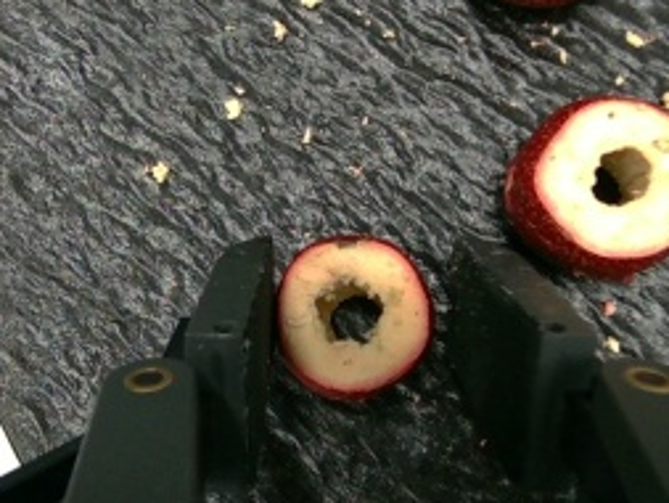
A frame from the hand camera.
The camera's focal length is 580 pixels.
the surface at (x=260, y=83) z-depth (m)	0.125
camera depth of the cored fruit slice at (x=355, y=316) (m)	0.113
distance from camera to the surface at (x=501, y=353) (m)	0.078
closest to lens, the surface at (x=231, y=138) or the surface at (x=392, y=289)	surface at (x=392, y=289)
